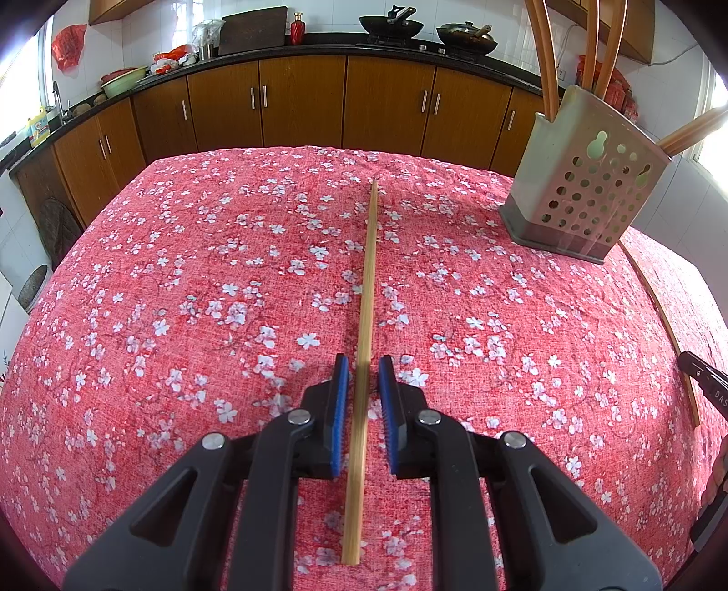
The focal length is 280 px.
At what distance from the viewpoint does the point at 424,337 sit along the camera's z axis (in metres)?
0.15

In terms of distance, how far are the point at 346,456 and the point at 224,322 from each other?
0.10 m

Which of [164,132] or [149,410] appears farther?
[164,132]

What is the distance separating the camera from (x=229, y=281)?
0.16 metres

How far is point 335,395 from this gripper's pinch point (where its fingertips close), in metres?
0.04

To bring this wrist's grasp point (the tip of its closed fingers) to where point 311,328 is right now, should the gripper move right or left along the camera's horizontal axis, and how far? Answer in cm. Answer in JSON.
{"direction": "left", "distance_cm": 2.7}

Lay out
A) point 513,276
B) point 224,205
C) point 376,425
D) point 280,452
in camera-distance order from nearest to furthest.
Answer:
point 280,452
point 376,425
point 513,276
point 224,205

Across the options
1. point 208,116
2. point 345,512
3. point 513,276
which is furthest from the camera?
point 208,116

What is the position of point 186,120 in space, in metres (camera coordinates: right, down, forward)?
(-0.882, -0.883, 0.984)

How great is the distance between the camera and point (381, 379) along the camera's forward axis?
11.1cm

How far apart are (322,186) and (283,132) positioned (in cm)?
116.4

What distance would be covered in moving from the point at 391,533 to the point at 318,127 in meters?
1.37

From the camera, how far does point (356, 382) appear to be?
12.6cm

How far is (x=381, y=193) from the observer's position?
23.3 centimetres

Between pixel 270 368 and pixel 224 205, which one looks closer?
pixel 270 368

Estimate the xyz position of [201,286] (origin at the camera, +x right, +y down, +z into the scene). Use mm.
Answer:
(-101, -6, 154)

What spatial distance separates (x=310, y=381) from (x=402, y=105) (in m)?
1.28

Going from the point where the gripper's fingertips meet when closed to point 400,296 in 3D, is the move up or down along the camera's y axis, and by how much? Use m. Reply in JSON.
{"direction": "up", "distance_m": 0.035}

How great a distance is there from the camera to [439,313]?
0.16 metres

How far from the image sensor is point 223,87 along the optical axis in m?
0.89

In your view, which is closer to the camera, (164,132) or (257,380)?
(257,380)

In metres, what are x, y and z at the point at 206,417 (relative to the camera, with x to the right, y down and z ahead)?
(-0.073, 0.056, 0.108)

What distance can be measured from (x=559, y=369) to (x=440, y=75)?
1274 mm

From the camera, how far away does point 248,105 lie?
98.6cm

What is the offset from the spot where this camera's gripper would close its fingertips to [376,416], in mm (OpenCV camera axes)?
(7, 19, -12)

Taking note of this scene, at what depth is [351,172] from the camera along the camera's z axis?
0.840 ft

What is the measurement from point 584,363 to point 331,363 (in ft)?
0.54
